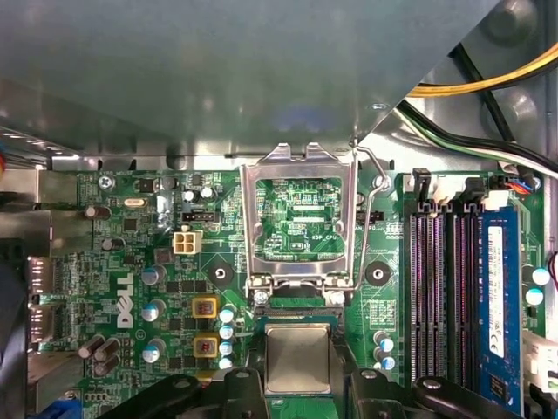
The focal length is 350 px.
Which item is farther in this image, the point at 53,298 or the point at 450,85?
the point at 53,298

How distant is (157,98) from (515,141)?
167 millimetres

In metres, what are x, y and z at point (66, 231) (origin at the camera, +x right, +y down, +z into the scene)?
(-0.091, 0.008, 0.146)

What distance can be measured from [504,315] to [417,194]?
0.06 m

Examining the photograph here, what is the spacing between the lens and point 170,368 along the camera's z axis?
6.43 inches

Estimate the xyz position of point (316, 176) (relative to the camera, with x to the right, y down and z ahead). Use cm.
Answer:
(1.5, -1.5, 14.2)

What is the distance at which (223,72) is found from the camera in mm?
77

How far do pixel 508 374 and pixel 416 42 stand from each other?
0.14m

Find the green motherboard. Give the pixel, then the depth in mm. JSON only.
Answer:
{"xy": [132, 253], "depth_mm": 165}

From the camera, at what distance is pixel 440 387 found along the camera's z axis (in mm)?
103

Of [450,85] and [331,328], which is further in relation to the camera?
[331,328]

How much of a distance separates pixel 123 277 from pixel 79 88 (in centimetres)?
10.4

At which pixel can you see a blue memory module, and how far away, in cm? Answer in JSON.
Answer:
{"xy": [494, 298], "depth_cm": 14.3}

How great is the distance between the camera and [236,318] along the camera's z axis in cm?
16.3

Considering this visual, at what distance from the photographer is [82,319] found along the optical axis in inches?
6.48

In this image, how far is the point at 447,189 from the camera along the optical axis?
147 millimetres

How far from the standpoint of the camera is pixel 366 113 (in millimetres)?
105

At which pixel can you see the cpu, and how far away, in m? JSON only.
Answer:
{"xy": [298, 358], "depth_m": 0.154}

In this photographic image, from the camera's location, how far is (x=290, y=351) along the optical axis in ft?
0.51

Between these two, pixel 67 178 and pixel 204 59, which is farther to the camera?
pixel 67 178
